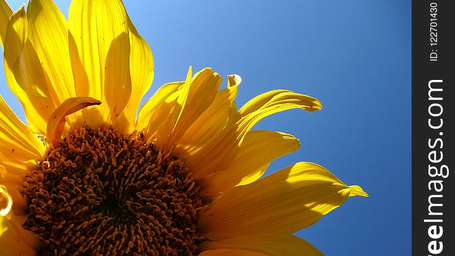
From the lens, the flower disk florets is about 12 inches away.
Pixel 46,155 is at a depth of 12 inches.
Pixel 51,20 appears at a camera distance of 11 inches.
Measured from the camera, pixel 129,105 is 13 inches away.
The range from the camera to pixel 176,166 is 13 inches.
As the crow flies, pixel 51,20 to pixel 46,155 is 2 inches.
